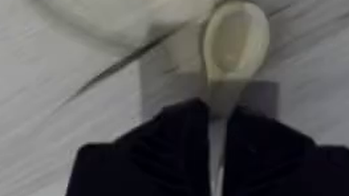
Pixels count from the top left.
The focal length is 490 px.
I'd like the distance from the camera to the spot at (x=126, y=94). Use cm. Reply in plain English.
The spot at (x=126, y=94) is at a depth of 21.0 cm.
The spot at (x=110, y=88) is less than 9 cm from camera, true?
no
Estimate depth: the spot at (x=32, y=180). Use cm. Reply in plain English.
The spot at (x=32, y=180) sits 23.5 cm from the camera.
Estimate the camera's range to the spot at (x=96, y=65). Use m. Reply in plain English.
Seen from the camera, the spot at (x=96, y=65) lies at a depth of 0.204 m.
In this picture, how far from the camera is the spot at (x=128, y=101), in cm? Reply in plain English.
The depth of the spot at (x=128, y=101) is 21.1 cm.
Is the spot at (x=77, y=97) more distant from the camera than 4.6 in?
yes
